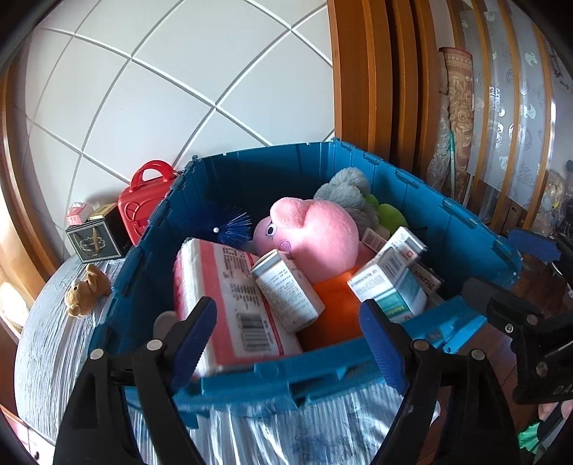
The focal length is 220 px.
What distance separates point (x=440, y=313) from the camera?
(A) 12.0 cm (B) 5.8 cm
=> (A) 12.0 cm
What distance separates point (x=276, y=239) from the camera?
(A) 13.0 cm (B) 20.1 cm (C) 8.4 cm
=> (B) 20.1 cm
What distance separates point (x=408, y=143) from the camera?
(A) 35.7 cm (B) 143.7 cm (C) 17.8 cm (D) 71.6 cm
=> (D) 71.6 cm
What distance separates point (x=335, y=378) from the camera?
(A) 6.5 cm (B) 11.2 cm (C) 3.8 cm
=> (B) 11.2 cm
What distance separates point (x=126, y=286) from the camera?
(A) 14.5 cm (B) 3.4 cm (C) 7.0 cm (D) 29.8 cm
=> (A) 14.5 cm
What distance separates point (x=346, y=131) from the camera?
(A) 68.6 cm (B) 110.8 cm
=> (A) 68.6 cm
